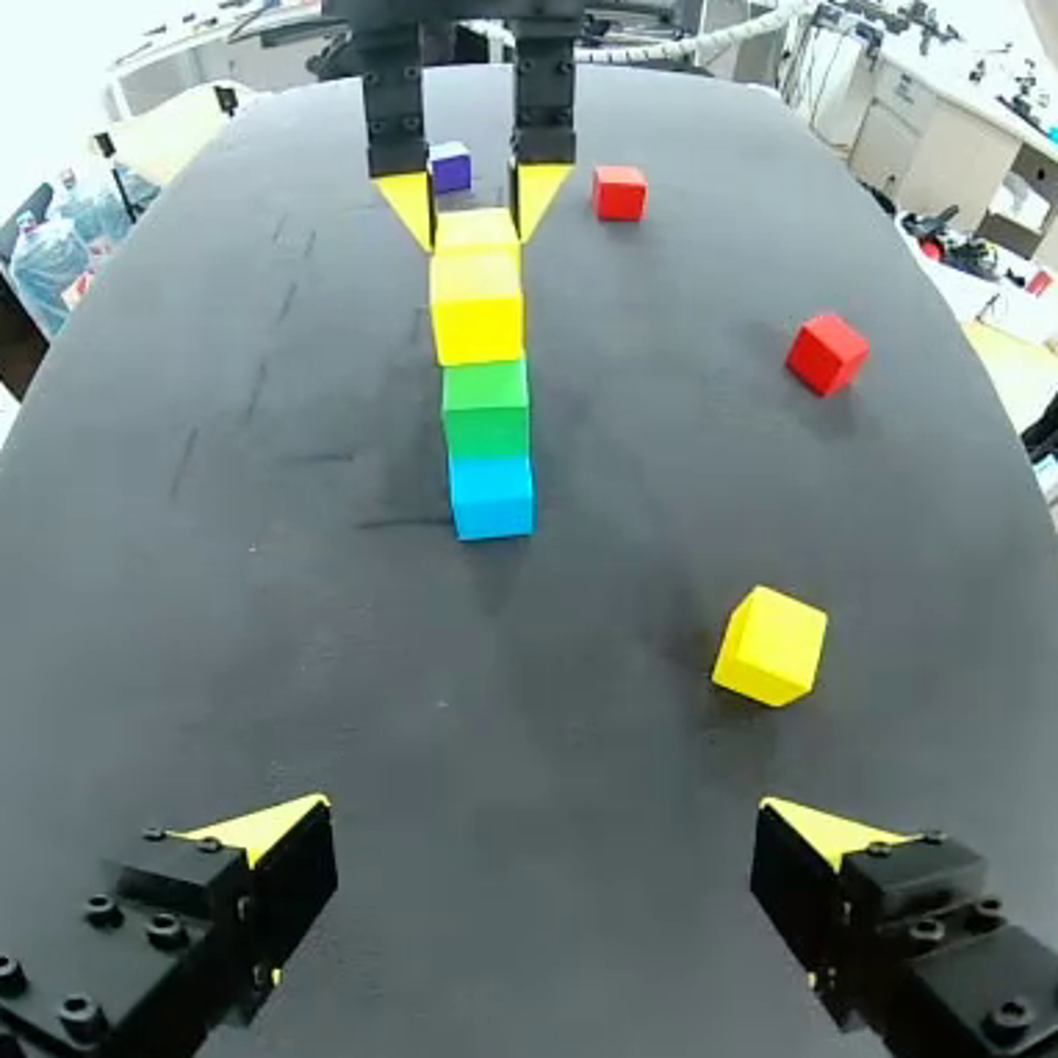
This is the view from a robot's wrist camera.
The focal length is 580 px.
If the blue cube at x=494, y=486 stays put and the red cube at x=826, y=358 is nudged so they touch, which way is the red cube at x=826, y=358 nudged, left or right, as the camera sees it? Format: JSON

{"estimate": "left"}

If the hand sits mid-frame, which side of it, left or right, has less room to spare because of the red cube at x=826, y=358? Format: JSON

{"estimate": "right"}

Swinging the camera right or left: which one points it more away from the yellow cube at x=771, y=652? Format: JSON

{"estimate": "left"}

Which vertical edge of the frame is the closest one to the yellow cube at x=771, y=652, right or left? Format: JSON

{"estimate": "right"}

